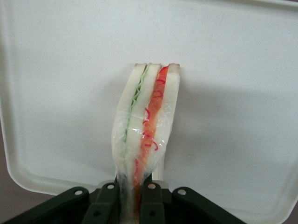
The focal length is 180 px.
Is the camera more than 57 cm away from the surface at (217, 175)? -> no
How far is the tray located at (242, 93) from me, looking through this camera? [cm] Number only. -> 19.8
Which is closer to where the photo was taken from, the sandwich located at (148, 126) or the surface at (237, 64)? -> sandwich located at (148, 126)
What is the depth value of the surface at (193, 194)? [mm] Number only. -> 108
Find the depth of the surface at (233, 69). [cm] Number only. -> 19.0
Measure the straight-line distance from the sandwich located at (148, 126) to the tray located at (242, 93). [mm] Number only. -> 122
